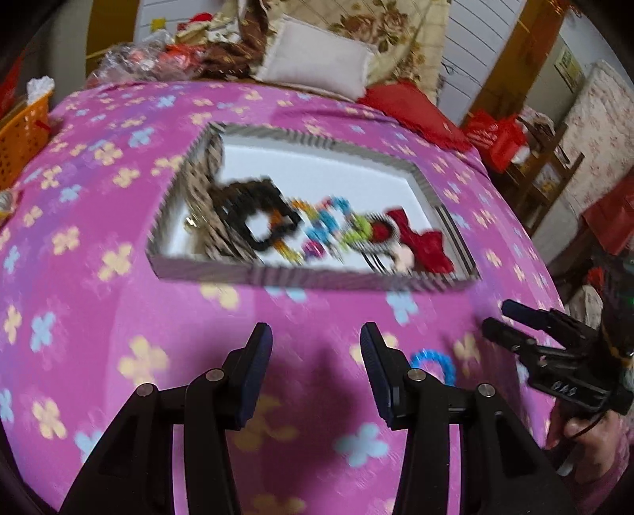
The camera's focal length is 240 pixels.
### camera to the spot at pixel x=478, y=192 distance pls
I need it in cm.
51.2

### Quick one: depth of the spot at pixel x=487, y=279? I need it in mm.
301

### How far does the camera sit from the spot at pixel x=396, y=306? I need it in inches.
8.8

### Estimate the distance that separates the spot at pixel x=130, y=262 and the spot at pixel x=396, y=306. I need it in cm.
24.9

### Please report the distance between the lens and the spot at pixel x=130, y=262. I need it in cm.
16.8

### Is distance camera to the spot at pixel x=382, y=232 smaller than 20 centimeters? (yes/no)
no

